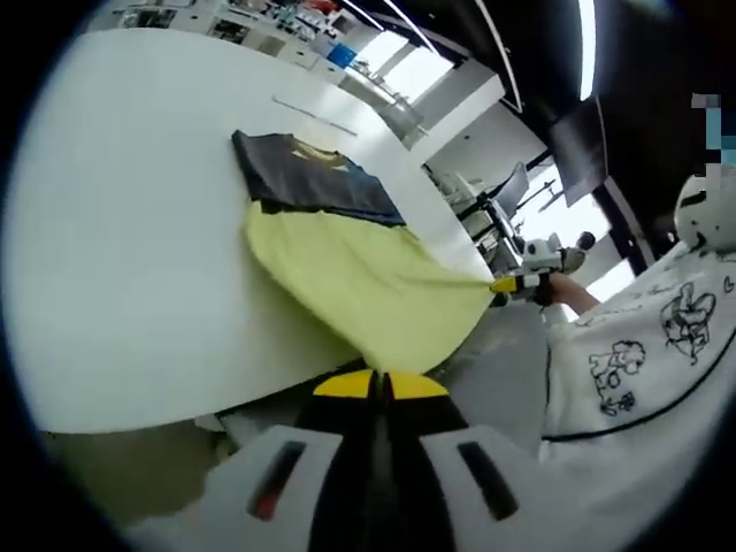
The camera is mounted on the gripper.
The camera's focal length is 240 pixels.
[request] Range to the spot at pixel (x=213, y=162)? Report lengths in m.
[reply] Depth: 0.233 m.
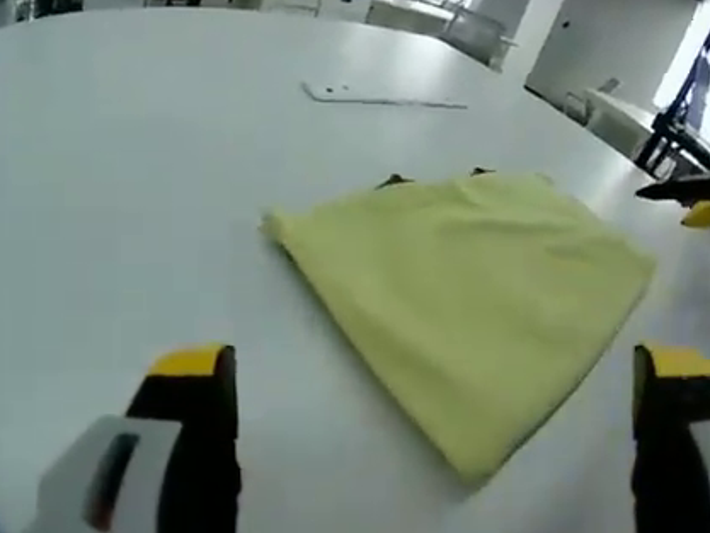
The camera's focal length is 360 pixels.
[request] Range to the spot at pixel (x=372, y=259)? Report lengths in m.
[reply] Depth: 0.239 m.
